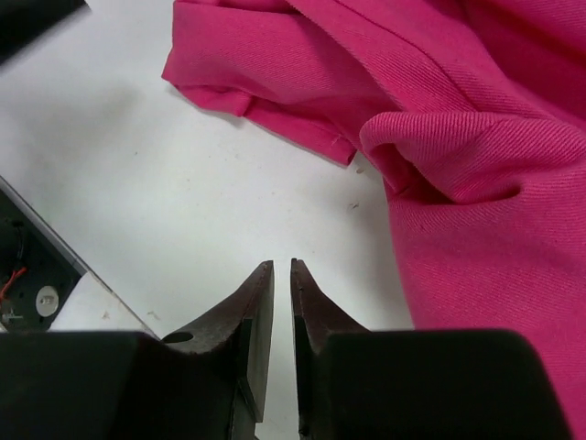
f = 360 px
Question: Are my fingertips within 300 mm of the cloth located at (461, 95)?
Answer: Yes

